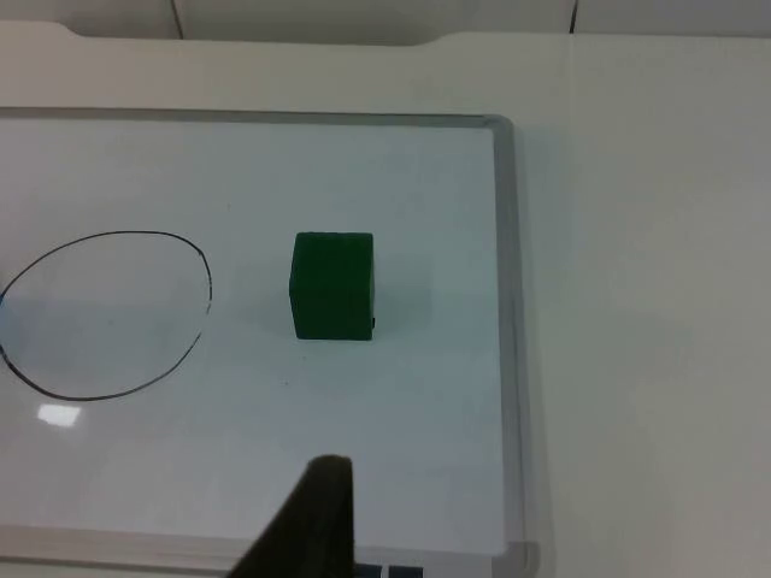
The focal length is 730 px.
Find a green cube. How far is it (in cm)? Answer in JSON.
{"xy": [334, 288], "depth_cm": 42.8}
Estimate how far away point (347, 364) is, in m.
0.457
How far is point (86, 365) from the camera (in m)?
0.464
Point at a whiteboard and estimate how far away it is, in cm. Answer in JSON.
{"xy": [506, 302], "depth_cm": 48.5}
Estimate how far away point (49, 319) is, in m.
0.490
